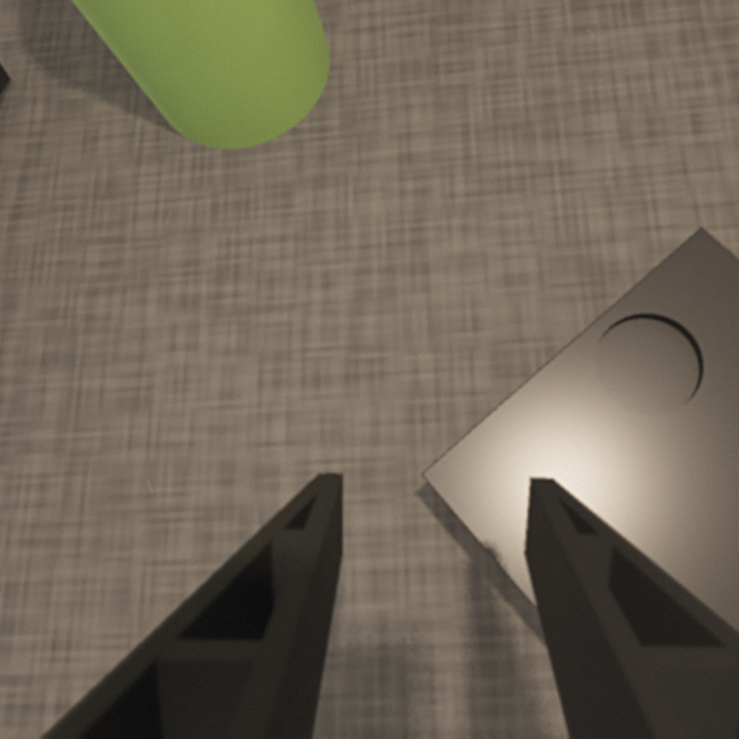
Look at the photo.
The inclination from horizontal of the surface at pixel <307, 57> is 89°.
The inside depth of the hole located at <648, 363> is 0.6 cm.
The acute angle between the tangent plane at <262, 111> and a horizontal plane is 89°.
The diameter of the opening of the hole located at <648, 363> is 3.5 cm.
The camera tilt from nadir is 18°.
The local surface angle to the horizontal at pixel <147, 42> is 89°.
